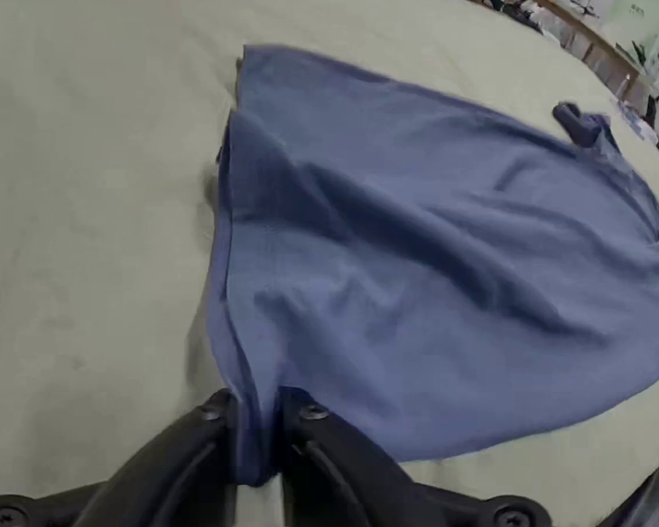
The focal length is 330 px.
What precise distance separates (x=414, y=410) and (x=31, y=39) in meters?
0.477

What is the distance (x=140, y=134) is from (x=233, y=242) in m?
0.107

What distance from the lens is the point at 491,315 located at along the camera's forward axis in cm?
17.3

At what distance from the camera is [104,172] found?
14.8 centimetres

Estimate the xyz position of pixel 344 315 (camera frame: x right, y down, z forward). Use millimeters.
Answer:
(7, 22, 141)

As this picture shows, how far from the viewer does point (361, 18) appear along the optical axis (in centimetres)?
38.7

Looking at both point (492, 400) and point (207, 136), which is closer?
point (492, 400)

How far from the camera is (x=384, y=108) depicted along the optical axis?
20.4cm

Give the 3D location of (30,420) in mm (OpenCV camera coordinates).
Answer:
(-120, 71, 89)

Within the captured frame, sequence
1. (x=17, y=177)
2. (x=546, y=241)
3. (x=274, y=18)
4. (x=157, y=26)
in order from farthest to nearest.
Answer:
(x=274, y=18), (x=157, y=26), (x=546, y=241), (x=17, y=177)

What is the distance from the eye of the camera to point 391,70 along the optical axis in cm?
30.5

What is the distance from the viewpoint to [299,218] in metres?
0.151

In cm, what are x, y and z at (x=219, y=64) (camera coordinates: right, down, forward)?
(-8.4, -16.6, 23.0)

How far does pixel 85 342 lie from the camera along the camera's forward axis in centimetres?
11.1

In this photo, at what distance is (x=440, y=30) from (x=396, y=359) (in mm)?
555

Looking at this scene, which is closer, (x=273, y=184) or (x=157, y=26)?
(x=273, y=184)

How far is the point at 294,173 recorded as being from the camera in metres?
0.147

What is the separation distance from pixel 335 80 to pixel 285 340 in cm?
17.1

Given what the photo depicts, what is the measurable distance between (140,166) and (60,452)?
0.501ft

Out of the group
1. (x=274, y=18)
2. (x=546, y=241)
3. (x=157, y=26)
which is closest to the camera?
(x=546, y=241)

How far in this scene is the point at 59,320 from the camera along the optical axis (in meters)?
0.109

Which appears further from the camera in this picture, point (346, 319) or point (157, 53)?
point (157, 53)
